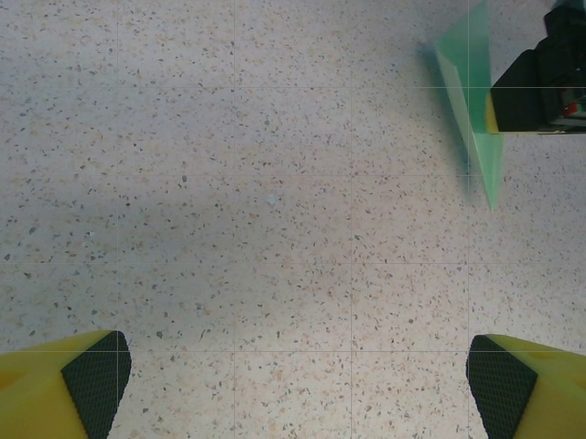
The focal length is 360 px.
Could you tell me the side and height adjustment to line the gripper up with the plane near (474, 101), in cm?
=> right: 16.4 centimeters and up: 2.1 centimeters
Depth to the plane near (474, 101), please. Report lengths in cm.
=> 33.1 centimeters
